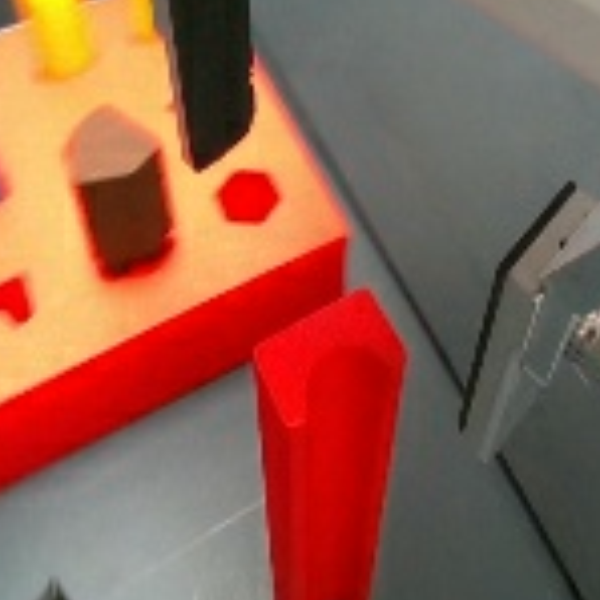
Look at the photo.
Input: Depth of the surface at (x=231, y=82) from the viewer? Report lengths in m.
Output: 0.15 metres.
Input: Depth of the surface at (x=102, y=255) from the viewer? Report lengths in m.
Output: 0.31 metres.
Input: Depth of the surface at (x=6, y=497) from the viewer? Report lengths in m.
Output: 0.32 metres.
